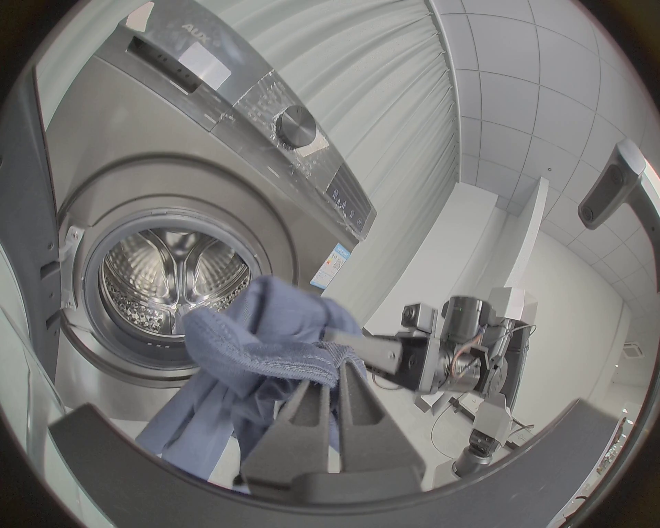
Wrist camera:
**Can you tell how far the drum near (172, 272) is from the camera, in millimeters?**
Around 430 mm.

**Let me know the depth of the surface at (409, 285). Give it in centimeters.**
Close to 243.0 cm.

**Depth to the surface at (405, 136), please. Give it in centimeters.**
The camera is 117.1 cm from the surface at (405, 136).

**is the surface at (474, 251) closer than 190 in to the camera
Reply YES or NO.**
YES

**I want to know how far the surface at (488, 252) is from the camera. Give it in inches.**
It's roughly 83.8 in from the lens.

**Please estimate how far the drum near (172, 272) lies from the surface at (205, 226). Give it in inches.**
~15.1 in

